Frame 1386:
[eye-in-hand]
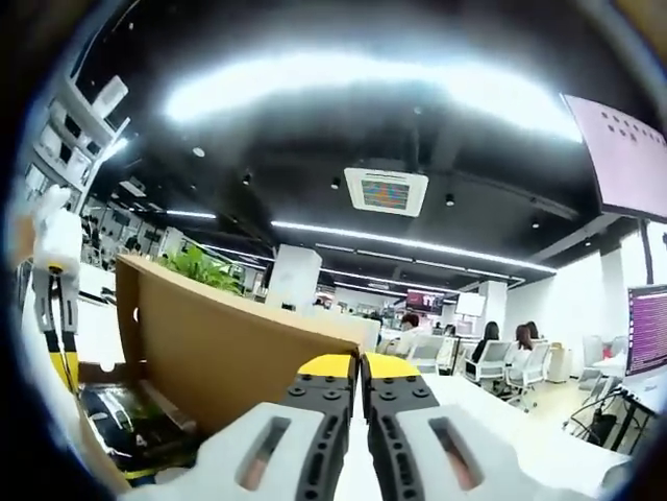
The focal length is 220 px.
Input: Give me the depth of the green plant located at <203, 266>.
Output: Approximately 0.64 m.
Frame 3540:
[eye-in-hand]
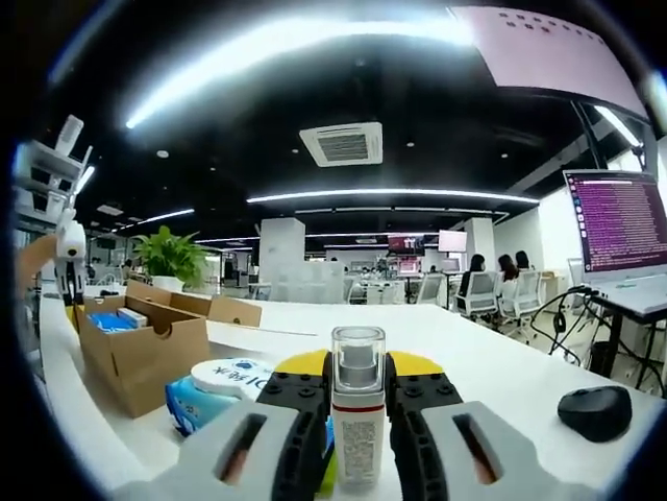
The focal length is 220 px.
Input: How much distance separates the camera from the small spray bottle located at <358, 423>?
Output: It's roughly 0.09 m from the lens.
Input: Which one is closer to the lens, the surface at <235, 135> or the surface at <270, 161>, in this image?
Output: The surface at <235, 135> is nearer.
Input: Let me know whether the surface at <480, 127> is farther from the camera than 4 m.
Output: no
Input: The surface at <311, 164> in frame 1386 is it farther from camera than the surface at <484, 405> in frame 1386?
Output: yes
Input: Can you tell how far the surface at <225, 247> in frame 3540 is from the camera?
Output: Looks like 4.82 m.
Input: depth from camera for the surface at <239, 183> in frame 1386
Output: About 3.16 m.
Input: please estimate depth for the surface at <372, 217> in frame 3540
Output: 4.95 m or so.
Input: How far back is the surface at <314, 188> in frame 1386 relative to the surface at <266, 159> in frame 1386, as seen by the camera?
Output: The surface at <314, 188> in frame 1386 is 0.49 m farther back.
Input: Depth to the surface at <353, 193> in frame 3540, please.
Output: 4.26 m, roughly.
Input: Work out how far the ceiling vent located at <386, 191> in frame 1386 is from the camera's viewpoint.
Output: Its depth is about 2.59 m.
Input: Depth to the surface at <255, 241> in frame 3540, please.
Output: Approximately 4.94 m.
